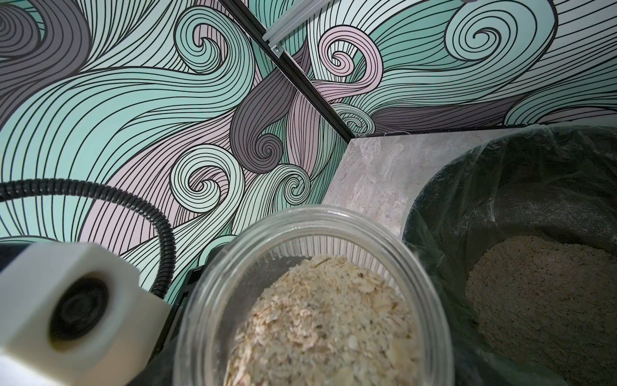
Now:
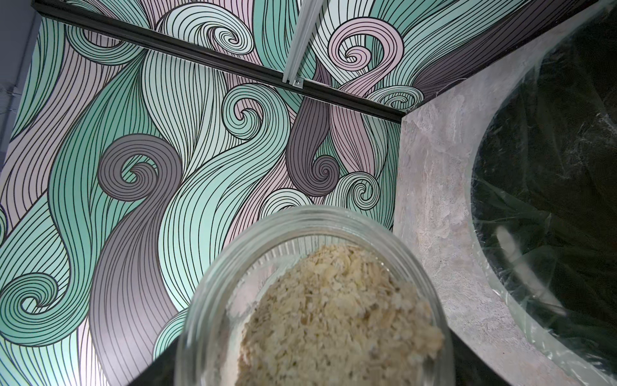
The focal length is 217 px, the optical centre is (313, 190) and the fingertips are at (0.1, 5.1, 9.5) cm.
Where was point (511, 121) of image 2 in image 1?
[451, 177]
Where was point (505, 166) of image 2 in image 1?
[434, 208]
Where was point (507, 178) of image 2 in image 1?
[431, 217]
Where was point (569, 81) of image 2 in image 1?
[491, 167]
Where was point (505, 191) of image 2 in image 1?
[427, 226]
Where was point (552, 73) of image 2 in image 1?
[487, 156]
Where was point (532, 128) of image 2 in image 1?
[459, 189]
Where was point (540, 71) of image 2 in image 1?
[483, 151]
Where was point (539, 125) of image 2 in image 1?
[463, 189]
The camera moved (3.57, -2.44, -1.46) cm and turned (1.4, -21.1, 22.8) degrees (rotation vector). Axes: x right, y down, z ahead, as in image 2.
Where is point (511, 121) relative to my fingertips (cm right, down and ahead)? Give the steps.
In image 1: (451, 177)
Lens distortion: small
With the camera's turn undone = (451, 177) rotated by (-1.4, 21.1, -22.8) degrees = (578, 85)
Shift in x = 578 - 511 = 67 px
Pixels from centre = 578 - 313 = 265 px
Depth = (focal length × move right - pixels from centre × move ahead) / shift = (217 × 3.57 - 265 × (-1.46)) / 67 = (774.69 - (-386.9)) / 67 = 1161.59 / 67 = 17.3 cm
Right of the camera ≈ 15.8 cm
Down from the camera ≈ -5.2 cm
Offset = (right, down, depth) - fingertips = (15.8, -5.2, 17.3) - (0.1, 5.1, 9.5) = (15.7, -10.3, 7.8) cm
Is that point where the fingertips would close? no
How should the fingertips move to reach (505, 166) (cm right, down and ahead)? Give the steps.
In image 1: (434, 208)
Lens distortion: small
With the camera's turn undone = (434, 208) rotated by (-1.4, 21.1, -22.8) degrees = (569, 135)
Shift in x = 569 - 505 = 64 px
Pixels from centre = 569 - 313 = 256 px
Depth = (focal length × move right - pixels from centre × move ahead) / shift = (217 × 3.57 - 256 × (-1.46)) / 64 = (774.69 - (-373.76)) / 64 = 1148.45 / 64 = 17.9 cm
Right of the camera = (x - centre x) × depth / focal length = (505 - 313) × 17.9 / 217 = 15.8 cm
Down from the camera = (y - centre y) × depth / focal length = (166 - 190) × 17.9 / 217 = -2.0 cm
Offset = (right, down, depth) - fingertips = (15.8, -2.0, 17.9) - (0.1, 5.1, 9.5) = (15.7, -7.1, 8.4) cm
Is that point where the fingertips would close? no
